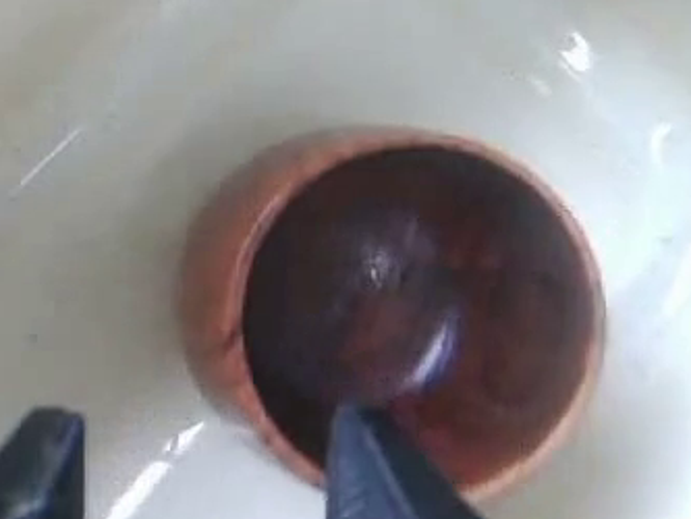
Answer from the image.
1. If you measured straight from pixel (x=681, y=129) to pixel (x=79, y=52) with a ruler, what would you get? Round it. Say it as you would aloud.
Fourteen centimetres.
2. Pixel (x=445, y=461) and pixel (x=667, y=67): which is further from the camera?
Pixel (x=667, y=67).
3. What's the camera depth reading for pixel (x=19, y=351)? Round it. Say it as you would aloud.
Twenty-three centimetres.
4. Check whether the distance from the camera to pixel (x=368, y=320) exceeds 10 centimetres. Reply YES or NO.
YES.
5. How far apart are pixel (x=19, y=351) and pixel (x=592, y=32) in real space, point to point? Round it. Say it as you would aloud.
Fifteen centimetres.
